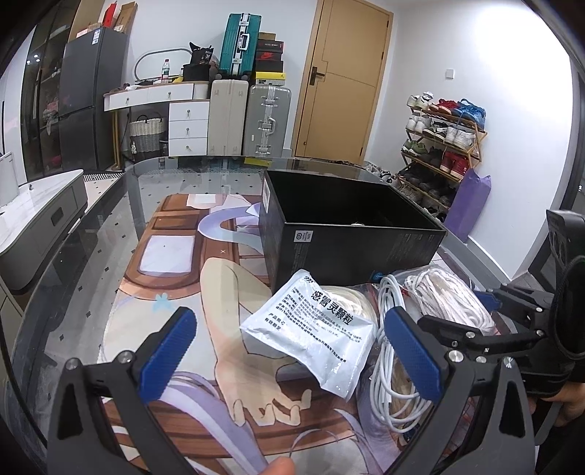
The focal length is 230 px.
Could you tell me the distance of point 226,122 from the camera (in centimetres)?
158.2

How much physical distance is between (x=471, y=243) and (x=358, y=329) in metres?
1.733

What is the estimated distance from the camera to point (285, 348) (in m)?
0.121

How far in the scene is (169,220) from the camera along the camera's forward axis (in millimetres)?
260

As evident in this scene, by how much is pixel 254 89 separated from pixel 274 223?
1.771m

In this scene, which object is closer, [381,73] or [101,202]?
[101,202]

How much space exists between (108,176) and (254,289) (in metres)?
2.043

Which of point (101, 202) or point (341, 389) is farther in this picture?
point (101, 202)

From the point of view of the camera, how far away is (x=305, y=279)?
0.160m

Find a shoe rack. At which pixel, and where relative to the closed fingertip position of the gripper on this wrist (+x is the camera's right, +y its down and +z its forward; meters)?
(438, 153), offset (1.136, -0.726, 1.228)

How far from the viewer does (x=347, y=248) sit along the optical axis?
0.174 metres

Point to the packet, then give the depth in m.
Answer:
[314, 325], 0.137 m

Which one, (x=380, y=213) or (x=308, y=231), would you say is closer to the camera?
(x=308, y=231)

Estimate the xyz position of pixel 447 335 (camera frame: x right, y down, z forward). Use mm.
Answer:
(111, 66, 122)

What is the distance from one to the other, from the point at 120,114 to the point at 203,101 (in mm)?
944

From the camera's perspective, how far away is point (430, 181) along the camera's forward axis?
1.487 metres

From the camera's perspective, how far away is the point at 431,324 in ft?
0.452

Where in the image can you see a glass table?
(91, 249)

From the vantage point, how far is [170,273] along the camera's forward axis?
0.189m

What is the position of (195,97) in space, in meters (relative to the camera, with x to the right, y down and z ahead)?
(-0.767, -1.165, 1.396)

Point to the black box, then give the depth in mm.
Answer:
(351, 230), 164 mm
